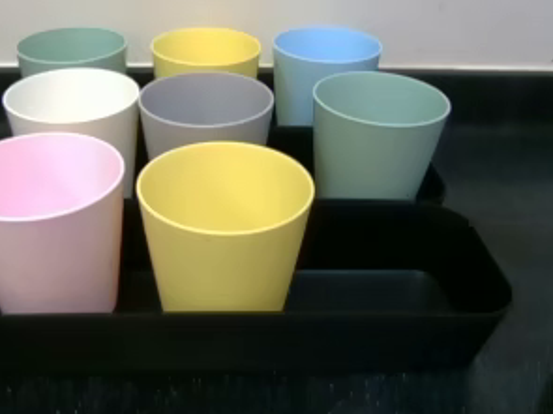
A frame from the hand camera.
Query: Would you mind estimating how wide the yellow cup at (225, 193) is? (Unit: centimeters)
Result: 6.6 centimeters
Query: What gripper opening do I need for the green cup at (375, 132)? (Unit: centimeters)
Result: 6.7 centimeters
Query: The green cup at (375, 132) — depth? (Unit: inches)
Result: 12.2 inches
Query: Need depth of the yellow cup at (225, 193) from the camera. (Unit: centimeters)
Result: 29.7 centimeters
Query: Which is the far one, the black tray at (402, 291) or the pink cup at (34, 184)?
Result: the black tray
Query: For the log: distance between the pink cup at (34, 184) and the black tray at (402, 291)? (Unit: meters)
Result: 0.205 meters
